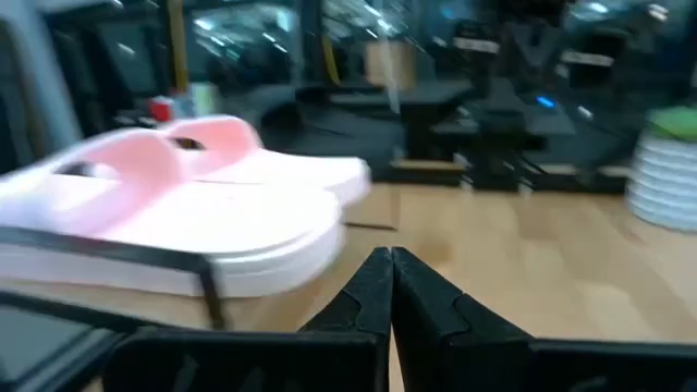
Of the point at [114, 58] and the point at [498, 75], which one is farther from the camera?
point at [114, 58]

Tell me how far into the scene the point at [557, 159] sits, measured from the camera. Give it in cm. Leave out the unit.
86.4

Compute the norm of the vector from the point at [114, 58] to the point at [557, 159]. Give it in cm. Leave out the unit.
457.2

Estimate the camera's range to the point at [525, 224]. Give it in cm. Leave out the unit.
55.0

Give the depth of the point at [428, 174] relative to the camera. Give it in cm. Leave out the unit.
76.0

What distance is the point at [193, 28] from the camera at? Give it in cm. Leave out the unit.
347.3

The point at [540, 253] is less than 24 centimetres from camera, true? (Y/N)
N

